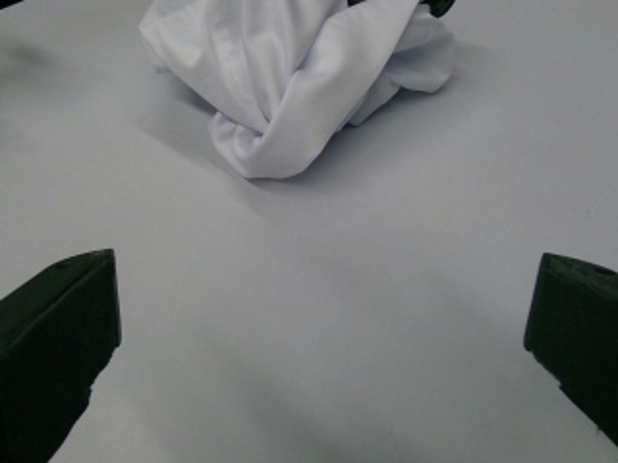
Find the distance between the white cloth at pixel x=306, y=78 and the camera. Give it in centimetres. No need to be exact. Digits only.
19

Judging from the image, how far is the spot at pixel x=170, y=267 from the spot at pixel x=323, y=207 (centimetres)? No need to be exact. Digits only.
8

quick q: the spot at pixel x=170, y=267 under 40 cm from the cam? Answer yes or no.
Yes.

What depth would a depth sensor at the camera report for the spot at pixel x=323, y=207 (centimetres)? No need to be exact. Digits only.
21

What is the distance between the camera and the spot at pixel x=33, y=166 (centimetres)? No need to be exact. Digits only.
25

